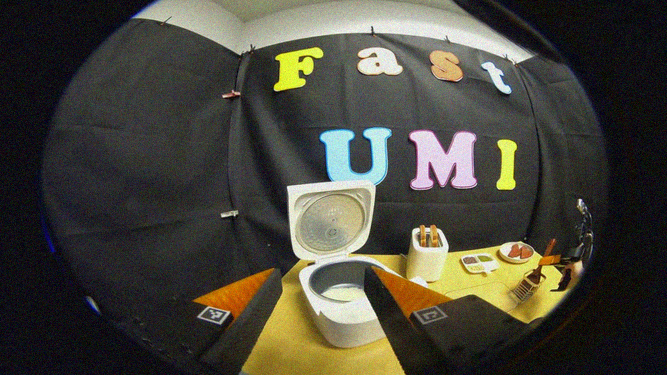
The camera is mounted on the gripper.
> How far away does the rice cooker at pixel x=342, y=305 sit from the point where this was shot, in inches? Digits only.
11.1
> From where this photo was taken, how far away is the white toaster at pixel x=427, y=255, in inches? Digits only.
20.7
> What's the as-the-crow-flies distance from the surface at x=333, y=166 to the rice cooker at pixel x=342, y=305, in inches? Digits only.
26.7
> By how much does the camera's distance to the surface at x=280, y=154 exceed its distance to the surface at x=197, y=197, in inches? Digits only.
7.5
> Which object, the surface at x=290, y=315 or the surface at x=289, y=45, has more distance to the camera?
surface at x=289, y=45
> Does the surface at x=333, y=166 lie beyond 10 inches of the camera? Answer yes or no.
yes
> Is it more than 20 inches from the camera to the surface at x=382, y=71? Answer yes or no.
yes
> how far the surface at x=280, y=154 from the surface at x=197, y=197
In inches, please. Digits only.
18.5
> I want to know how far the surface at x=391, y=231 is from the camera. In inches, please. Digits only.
32.9
